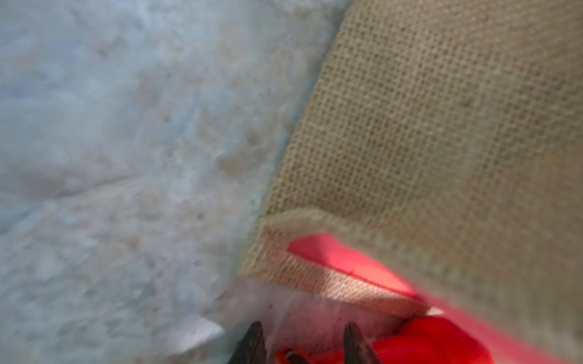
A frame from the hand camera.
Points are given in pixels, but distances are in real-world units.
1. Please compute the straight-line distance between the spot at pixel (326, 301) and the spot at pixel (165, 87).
9.5 cm
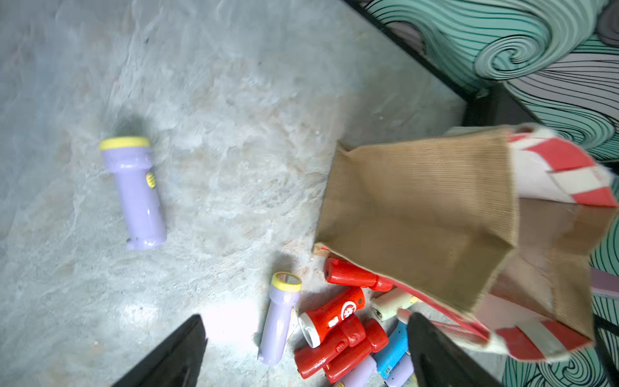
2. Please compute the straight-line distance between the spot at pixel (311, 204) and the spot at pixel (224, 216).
13.7 cm
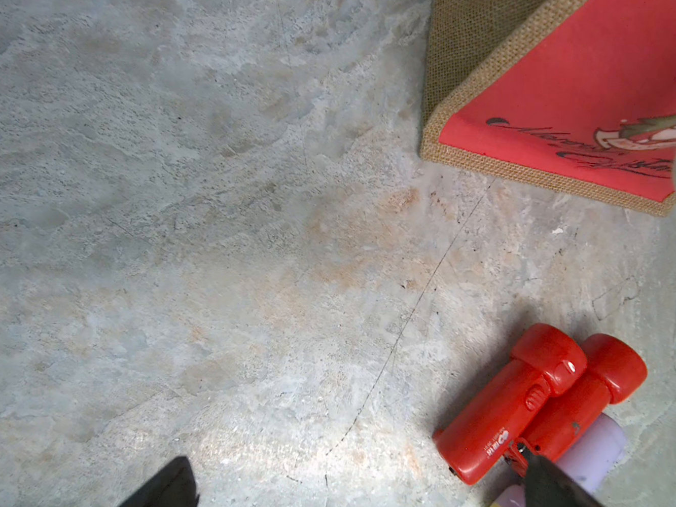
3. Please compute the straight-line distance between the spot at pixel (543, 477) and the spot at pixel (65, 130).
28.5 cm
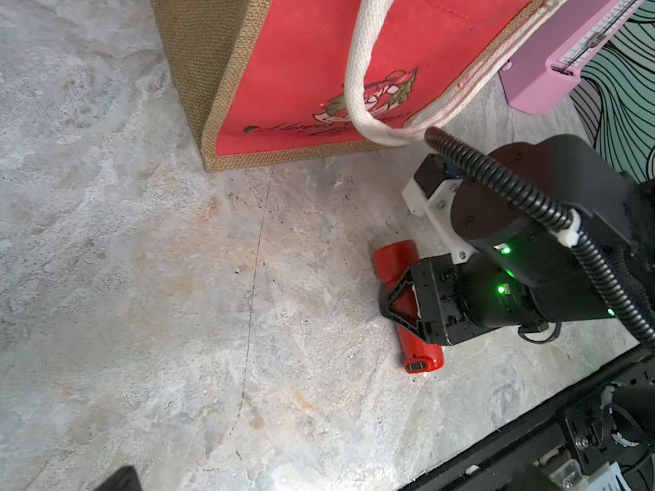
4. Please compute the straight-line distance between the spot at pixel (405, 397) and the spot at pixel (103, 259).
29.2 cm
